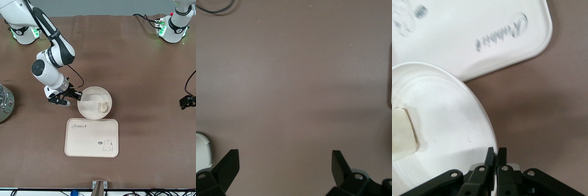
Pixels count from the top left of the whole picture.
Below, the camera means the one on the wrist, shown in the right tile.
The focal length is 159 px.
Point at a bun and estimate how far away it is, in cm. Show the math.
Pixel: (394, 134)
Edge pixels: (396, 108), (396, 160)
Apparent size = 160 - 108 = 52 px
Real size ≈ 5.9 cm
Distance = focal length × real size / apparent size = 159 × 5.9 / 52 = 18.0 cm
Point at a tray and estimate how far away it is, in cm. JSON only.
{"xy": [469, 37], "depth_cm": 24.0}
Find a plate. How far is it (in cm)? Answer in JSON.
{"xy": [446, 118], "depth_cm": 17.8}
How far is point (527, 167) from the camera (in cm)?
24.3
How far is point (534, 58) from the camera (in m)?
0.213
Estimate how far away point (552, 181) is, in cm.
10.0
